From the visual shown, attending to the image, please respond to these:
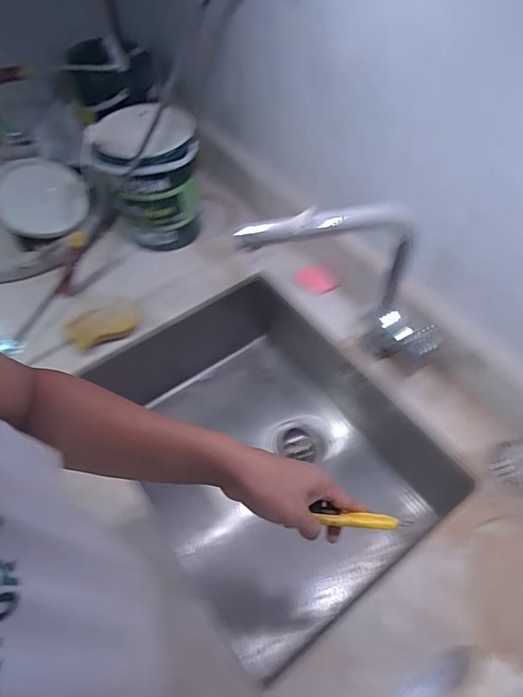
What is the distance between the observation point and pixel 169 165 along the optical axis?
78.6cm

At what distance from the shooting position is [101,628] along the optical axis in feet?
1.095

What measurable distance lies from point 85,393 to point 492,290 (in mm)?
601

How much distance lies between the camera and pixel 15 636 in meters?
0.263

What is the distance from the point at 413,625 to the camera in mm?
547

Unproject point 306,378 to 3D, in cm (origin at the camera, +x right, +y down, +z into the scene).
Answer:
(10.3, 6.8, 101.1)

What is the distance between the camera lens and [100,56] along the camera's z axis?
100.8 centimetres

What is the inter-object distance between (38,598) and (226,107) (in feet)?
3.459

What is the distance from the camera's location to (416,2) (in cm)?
64.3

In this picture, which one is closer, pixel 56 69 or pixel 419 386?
pixel 419 386

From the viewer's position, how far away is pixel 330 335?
0.819m

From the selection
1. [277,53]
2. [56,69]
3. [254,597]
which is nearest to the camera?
[254,597]

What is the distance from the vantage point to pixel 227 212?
105.4 cm

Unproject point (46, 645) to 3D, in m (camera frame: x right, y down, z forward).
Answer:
(-0.137, 0.189, 0.282)

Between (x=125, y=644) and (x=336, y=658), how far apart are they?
303 millimetres

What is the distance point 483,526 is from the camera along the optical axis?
0.620 m

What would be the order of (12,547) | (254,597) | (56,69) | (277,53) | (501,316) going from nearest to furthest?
(12,547)
(501,316)
(254,597)
(277,53)
(56,69)

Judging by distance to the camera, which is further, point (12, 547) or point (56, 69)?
point (56, 69)

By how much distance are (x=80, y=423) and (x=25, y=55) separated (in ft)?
3.248

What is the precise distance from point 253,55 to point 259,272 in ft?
1.471

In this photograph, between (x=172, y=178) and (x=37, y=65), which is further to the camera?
(x=37, y=65)

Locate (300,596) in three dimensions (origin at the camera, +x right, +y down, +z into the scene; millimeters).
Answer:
(66, 423, 758)

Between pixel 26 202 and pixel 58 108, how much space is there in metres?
0.315
